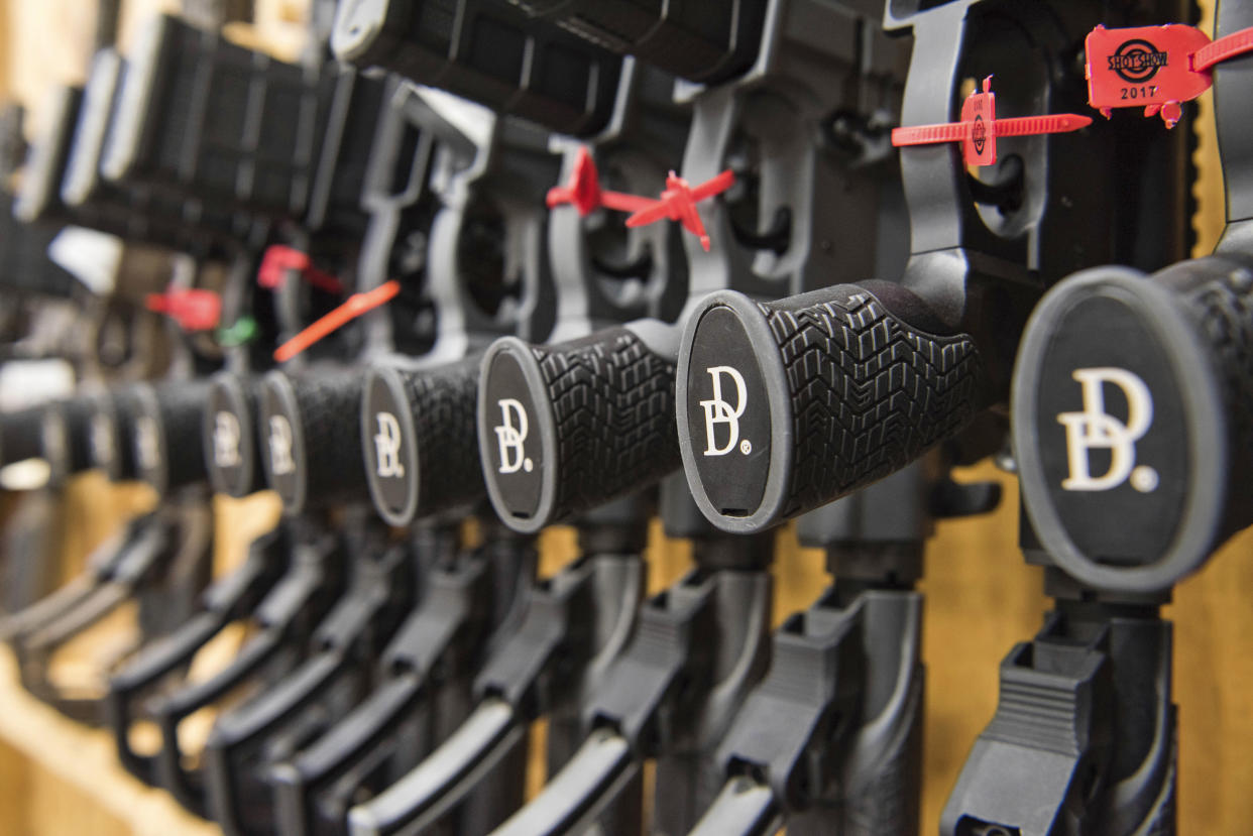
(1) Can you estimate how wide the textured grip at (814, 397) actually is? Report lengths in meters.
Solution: 0.046 m.
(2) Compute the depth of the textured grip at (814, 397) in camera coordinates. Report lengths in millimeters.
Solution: 353 mm.
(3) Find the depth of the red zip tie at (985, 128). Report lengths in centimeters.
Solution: 39.9 cm.
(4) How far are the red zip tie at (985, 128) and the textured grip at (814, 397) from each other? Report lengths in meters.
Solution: 0.094 m.
